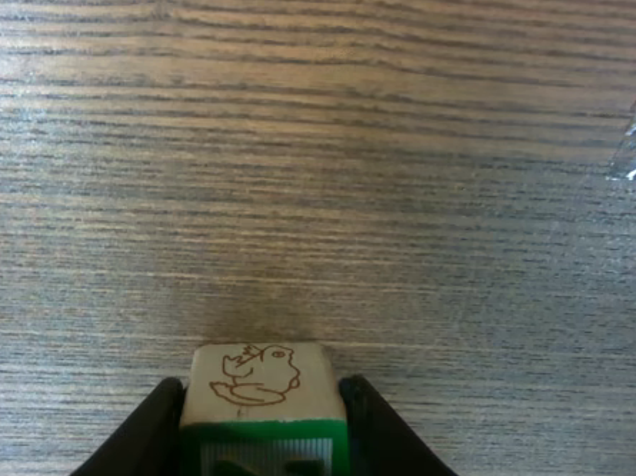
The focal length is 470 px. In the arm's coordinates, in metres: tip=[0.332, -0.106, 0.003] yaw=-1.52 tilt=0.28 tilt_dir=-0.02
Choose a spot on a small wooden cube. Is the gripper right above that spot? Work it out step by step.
Small wooden cube: pixel (262, 392)
Where the gripper would land: (261, 402)
Gap right in the picture ≈ -0.001 m
Gap up in the picture ≈ 0.007 m
Picture right, in the arm's axes = (cos(yaw), sin(yaw)) = (cos(-1.52), sin(-1.52)) = (0.051, -0.999)
Picture up, in the arm's axes = (-sin(yaw), cos(yaw)) = (0.999, 0.051)
Move = gap right × picture right + gap up × picture up = -0.001 × (0.051, -0.999) + 0.007 × (0.999, 0.051) = (0.007, 0.001) m
Goal = tip + move = (0.332, -0.106) + (0.007, 0.001) = (0.339, -0.105) m
Distance to move = √(0.007² + 0.001²) = 0.007 m
Lined up (within 0.02 m)? 0.007 < 0.02, so yes
